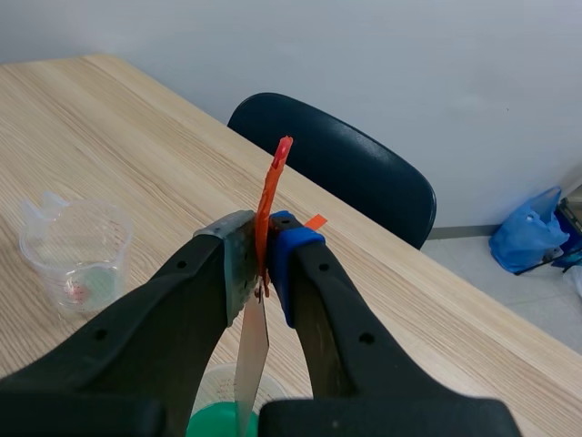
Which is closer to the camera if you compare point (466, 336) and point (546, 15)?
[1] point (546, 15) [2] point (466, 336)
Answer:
2
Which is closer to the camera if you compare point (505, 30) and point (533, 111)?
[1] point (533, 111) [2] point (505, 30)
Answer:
2
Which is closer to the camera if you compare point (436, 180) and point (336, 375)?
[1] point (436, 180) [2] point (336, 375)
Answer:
2
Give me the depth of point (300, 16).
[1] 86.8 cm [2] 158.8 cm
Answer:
1
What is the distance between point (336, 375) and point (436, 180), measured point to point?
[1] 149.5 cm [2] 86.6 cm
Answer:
1
